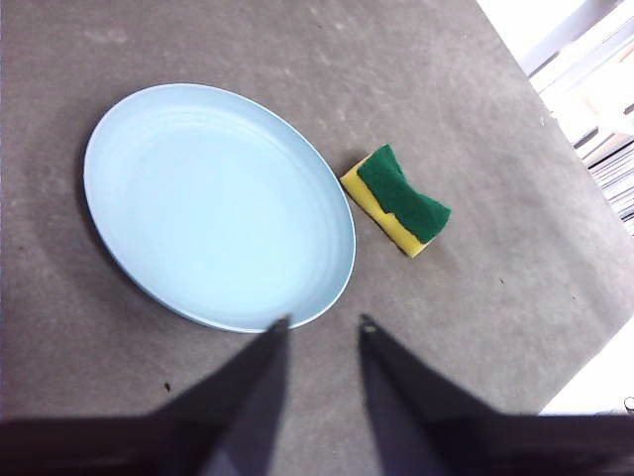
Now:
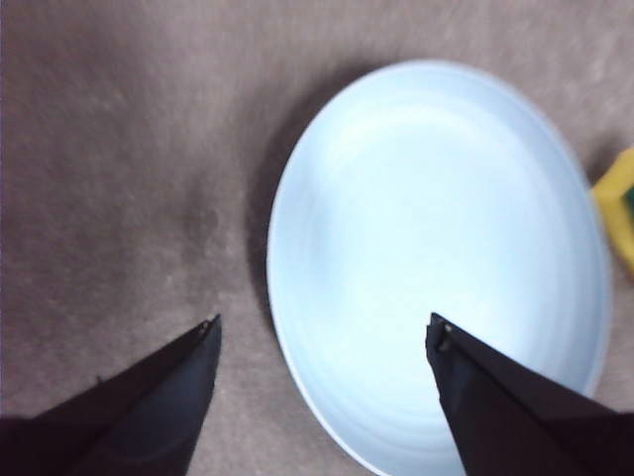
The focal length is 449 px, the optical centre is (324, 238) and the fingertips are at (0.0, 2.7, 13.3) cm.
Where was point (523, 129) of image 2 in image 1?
[281, 133]
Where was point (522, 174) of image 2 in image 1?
[287, 161]
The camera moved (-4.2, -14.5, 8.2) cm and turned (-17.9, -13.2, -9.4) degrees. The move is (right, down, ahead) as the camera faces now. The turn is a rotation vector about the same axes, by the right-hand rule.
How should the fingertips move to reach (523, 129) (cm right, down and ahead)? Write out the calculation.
In image 1: (281, 133)
Lens distortion: small
Without the rotation = (281, 133) rotated by (17.9, 13.2, 9.4) degrees = (420, -32)
Disparity in y = -32 − 129 = -161 px
Pixels from centre = -32 − 238 = -270 px
Depth = (focal length × move down − pixels from centre × move ahead) ÷ disparity = (449 × (-14.5) − (-270) × 8.2) ÷ (-161) = (-6510.5 − (-2214)) ÷ (-161) = -4296.5 ÷ (-161) = 26.7 cm
Right of the camera = (x − centre x) × depth ÷ focal length = (523 − 324) × 26.7 ÷ 449 = 11.8 cm
Down from the camera = (y − centre y) × depth ÷ focal length = (129 − 238) × 26.7 ÷ 449 = -6.5 cm
From the fingertips = (right, down, depth) − fingertips = (11.8, -6.5, 26.7) − (0.0, 2.7, 13.3) = (11.8, -9.2, 13.4) cm
Between the fingers? no
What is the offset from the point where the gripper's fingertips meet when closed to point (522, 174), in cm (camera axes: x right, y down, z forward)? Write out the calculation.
In image 1: (287, 161)
Lens distortion: small
Without the rotation = (287, 161) rotated by (17.9, 13.2, 9.4) degrees = (421, 4)
Disparity in y = 4 − 174 = -170 px
Pixels from centre = 4 − 238 = -234 px
Depth = (focal length × move down − pixels from centre × move ahead) ÷ disparity = (449 × (-14.5) − (-234) × 8.2) ÷ (-170) = (-6510.5 − (-1918.8)) ÷ (-170) = -4591.7 ÷ (-170) = 27.0 cm
Right of the camera = (x − centre x) × depth ÷ focal length = (522 − 324) × 27.0 ÷ 449 = 11.9 cm
Down from the camera = (y − centre y) × depth ÷ focal length = (174 − 238) × 27.0 ÷ 449 = -3.8 cm
From the fingertips = (right, down, depth) − fingertips = (11.9, -3.8, 27.0) − (0.0, 2.7, 13.3) = (11.9, -6.5, 13.7) cm
Between the fingers? no
